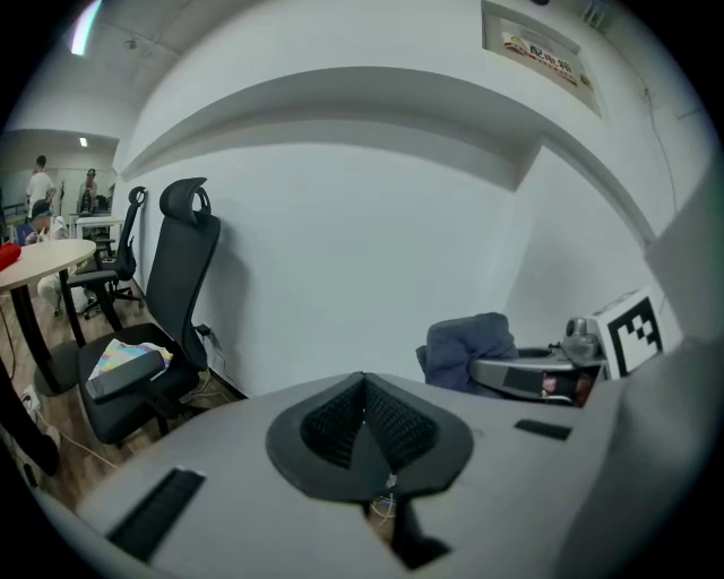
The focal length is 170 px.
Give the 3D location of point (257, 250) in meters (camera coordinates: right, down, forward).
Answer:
(-0.393, -0.145, 0.575)

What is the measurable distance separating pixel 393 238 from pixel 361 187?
177mm

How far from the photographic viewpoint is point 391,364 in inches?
21.35

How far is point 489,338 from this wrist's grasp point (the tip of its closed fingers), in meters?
0.136

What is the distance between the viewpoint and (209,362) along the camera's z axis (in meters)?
0.826

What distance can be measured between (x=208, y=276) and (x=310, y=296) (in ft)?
1.965

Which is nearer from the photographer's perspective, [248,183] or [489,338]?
[489,338]

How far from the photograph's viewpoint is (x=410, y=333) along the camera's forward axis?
506mm

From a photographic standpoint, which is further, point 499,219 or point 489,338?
point 499,219

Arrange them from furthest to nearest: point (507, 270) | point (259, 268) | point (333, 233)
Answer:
point (259, 268) → point (333, 233) → point (507, 270)

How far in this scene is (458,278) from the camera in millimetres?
443

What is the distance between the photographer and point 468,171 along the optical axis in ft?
1.225

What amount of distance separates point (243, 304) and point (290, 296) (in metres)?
0.261

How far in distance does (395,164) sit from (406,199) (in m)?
0.111

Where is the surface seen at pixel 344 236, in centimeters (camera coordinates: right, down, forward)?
(-5.2, -15.5, 49.3)

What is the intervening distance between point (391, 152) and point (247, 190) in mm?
549

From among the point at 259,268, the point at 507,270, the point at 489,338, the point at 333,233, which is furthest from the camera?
the point at 259,268

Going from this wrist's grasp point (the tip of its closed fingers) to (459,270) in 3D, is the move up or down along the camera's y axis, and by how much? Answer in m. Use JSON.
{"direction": "up", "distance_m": 0.105}

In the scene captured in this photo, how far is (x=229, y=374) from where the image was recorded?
0.791m

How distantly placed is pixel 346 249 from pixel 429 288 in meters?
0.267

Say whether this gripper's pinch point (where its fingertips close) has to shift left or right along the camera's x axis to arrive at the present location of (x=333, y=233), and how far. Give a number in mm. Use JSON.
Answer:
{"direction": "left", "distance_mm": 95}

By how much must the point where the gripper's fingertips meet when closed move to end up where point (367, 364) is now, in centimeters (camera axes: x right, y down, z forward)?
(1.0, 20.9, 45.3)

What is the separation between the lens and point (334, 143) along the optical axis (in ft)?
1.433

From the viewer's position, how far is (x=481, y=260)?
1.371ft

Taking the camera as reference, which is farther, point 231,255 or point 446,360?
point 231,255

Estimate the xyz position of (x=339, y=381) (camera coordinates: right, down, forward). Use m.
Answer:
(-0.014, 0.057, 0.097)

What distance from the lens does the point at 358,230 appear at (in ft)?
1.575
